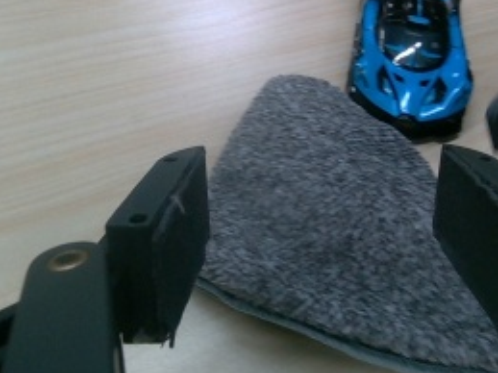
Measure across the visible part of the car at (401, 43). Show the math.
Real size ≈ 6.6 cm
Edge pixels: (354, 36), (466, 54)
Size in pixels = √((466 - 354)² + (54 - 36)²) = 113 px
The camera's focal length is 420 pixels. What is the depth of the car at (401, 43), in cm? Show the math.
Depth = focal length · real size / size in pixels = 420 · 6.6 / 113 = 24.5 cm
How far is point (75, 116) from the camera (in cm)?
21.4
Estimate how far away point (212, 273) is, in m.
0.156
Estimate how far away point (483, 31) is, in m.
0.303
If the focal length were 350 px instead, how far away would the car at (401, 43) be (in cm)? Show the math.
Depth = focal length · real size / size in pixels = 350 · 6.6 / 113 = 20.4 cm
